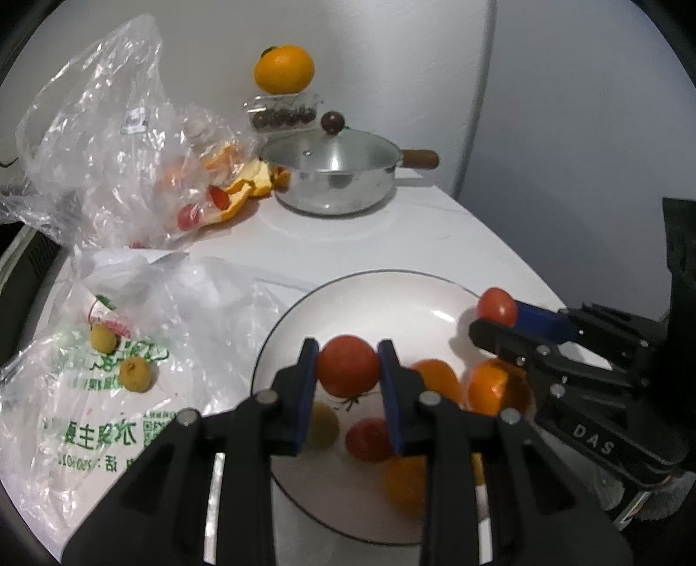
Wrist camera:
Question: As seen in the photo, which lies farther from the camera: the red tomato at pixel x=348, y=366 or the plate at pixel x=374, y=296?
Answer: plate

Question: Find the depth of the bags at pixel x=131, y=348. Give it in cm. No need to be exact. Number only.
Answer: 16

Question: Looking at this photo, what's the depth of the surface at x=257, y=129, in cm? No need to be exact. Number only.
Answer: 37

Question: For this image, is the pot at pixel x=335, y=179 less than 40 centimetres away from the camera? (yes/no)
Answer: yes

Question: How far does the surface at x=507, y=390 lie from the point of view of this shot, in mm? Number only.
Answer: 117

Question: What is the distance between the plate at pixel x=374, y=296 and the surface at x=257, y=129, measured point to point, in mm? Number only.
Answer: 356

